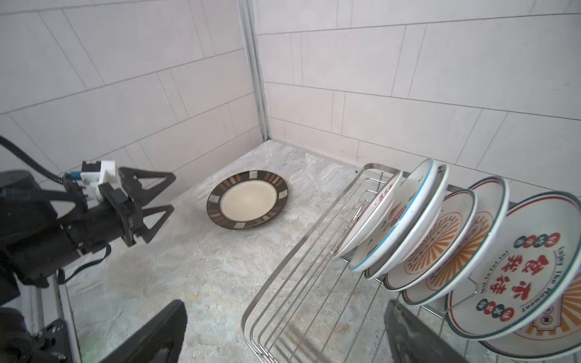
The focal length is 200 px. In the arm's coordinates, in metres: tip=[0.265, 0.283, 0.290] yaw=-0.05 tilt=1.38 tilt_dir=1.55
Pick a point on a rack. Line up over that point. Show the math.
Rack: pixel (313, 314)
Where the gripper would land: below the picture
Offset right in the picture ≈ 0.026 m
Offset up in the picture ≈ 0.114 m
Picture right, in the arm's axes = (cos(yaw), sin(yaw)) = (cos(-0.05), sin(-0.05)) = (0.999, -0.050)
Picture up, in the arm's axes = (-sin(yaw), cos(yaw)) = (0.050, 0.999)
Move = offset right * picture right + offset up * picture up = 0.026 * (0.999, -0.050) + 0.114 * (0.050, 0.999) = (0.032, 0.113) m
New position = tip + move = (0.265, 0.283) + (0.032, 0.113) = (0.297, 0.396) m
Distance to move = sqrt(0.032^2 + 0.113^2) = 0.117 m
Lined up to begin with (within 0.02 m)? 0.117 >= 0.02, so no
